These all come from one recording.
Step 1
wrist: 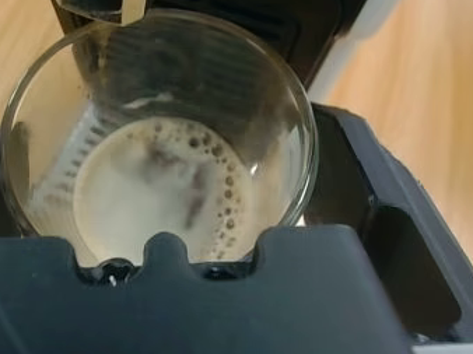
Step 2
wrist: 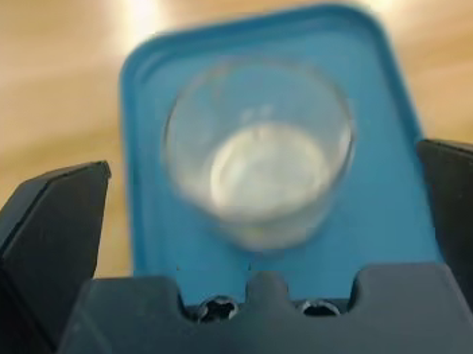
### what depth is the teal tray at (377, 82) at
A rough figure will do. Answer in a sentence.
The teal tray at (377, 82) sits 239 millimetres from the camera.

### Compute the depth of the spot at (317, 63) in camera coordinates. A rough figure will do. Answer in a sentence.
The depth of the spot at (317, 63) is 250 millimetres.

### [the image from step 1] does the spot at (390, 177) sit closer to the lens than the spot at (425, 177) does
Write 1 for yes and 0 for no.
1

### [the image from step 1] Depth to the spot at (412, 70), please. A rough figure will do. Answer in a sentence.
The spot at (412, 70) sits 240 millimetres from the camera.

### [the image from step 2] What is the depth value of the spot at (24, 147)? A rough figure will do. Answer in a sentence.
Measured from the camera, the spot at (24, 147) is 266 millimetres away.

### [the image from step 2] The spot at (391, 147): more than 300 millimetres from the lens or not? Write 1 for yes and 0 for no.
0

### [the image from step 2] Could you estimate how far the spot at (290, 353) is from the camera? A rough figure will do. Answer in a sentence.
The estimated depth of the spot at (290, 353) from the camera is 48 millimetres.

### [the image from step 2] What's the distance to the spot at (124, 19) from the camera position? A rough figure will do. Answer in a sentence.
The estimated depth of the spot at (124, 19) from the camera is 292 millimetres.

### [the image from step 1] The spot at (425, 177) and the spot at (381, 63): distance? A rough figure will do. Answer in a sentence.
As the crow flies, the spot at (425, 177) to the spot at (381, 63) is 66 millimetres.

